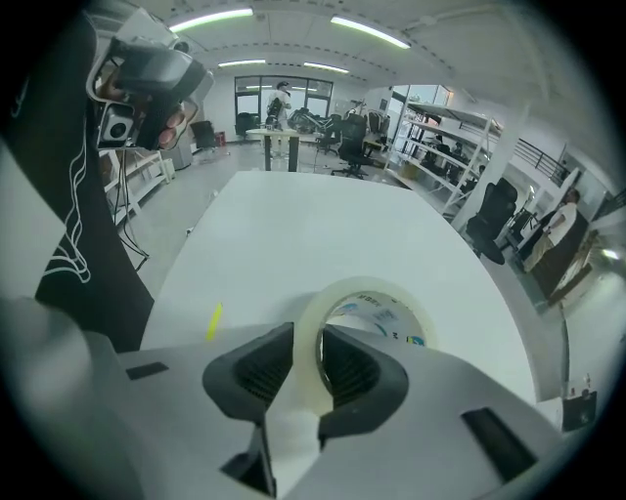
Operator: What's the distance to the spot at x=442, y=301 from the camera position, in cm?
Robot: 17.3 centimetres
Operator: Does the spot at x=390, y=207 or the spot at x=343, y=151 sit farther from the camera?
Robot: the spot at x=343, y=151
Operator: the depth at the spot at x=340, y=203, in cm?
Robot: 28.3 centimetres
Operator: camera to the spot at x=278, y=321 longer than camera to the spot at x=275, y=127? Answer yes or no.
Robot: no
